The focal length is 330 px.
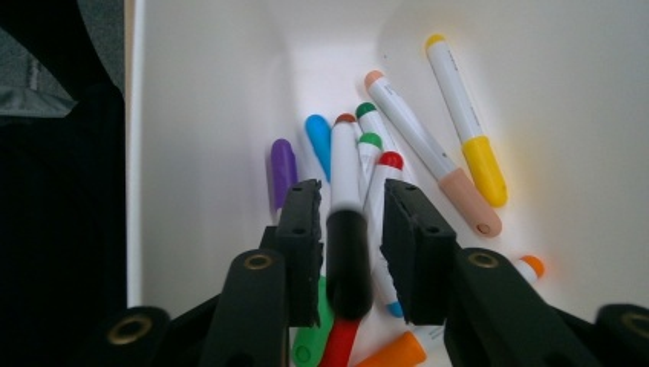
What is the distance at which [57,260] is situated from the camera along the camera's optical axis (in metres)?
0.237

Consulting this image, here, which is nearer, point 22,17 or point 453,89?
point 453,89

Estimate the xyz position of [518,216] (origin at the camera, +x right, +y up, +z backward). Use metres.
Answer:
(0.124, -0.021, -0.211)

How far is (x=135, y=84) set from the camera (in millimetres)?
76

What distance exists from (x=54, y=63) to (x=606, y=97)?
503 millimetres

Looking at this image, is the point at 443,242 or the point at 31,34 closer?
the point at 443,242

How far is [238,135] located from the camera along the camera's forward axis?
0.641ft

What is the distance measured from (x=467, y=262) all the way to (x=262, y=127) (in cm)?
18.0

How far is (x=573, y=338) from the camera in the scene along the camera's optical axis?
0.050 meters

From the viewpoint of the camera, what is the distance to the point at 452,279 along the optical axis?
0.071 meters

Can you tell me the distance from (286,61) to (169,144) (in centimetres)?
17.3

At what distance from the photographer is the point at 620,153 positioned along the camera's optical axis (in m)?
0.149

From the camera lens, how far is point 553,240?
0.194 metres

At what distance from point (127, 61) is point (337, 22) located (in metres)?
0.163

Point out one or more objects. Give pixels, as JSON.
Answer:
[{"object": "black cap", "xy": [349, 265]}]

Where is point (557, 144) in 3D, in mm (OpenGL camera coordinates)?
(130, 22, -184)

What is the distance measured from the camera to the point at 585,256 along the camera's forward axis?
6.87 inches

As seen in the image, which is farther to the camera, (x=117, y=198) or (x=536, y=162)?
(x=117, y=198)
